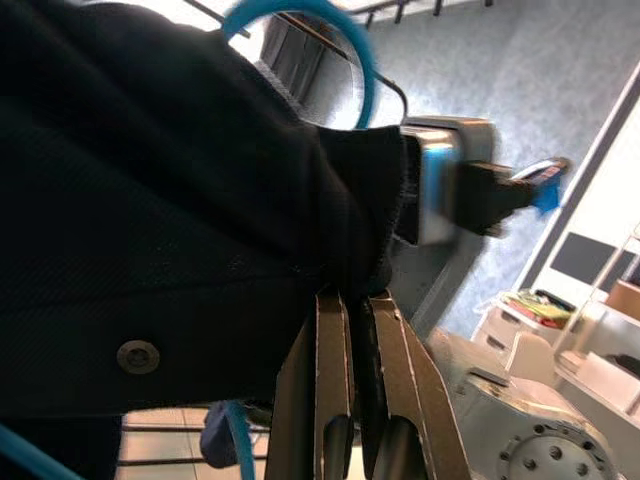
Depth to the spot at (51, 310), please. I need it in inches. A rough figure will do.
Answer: 3 in
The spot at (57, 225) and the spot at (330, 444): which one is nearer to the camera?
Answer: the spot at (330, 444)
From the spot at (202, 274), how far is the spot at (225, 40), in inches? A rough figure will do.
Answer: 2 in
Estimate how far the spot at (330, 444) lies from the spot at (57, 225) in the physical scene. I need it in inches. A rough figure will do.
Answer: 3 in
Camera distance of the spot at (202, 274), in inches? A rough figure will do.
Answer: 3 in
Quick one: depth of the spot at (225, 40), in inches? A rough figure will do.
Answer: 3 in
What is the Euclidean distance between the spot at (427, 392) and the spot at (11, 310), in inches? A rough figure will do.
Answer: 3 in
